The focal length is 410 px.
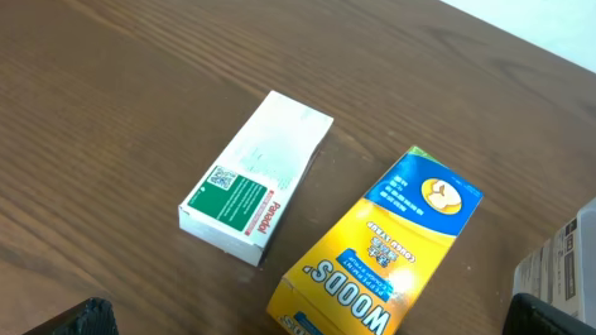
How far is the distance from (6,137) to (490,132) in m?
0.38

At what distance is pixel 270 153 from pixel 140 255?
97mm

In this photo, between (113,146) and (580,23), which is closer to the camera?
(113,146)

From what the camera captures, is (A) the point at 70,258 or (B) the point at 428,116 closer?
(A) the point at 70,258

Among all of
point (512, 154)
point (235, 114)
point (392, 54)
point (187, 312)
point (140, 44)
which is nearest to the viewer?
point (187, 312)

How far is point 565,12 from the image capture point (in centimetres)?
49.6

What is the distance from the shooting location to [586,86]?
49.4 cm

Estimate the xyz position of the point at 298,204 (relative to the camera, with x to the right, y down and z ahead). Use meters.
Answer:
(0.000, 0.024, 0.274)

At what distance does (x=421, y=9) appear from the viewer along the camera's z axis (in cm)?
51.2

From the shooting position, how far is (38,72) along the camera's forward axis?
29.0 centimetres

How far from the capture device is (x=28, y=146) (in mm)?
250

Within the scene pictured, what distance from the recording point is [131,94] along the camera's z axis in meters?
0.30

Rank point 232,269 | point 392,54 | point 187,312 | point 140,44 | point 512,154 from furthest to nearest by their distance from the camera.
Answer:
1. point 392,54
2. point 512,154
3. point 140,44
4. point 232,269
5. point 187,312

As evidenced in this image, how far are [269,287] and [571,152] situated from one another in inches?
13.32

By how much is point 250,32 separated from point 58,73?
0.553ft

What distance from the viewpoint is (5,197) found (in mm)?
226

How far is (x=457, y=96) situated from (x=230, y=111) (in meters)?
0.23

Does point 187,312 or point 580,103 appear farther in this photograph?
point 580,103

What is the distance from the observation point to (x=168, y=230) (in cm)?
23.8

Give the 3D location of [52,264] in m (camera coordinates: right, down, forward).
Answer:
(-0.126, 0.050, 0.210)

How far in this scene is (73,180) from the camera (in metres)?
0.24

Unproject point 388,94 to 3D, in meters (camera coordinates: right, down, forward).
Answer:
(0.083, -0.067, 0.378)

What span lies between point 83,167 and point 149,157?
0.04 metres
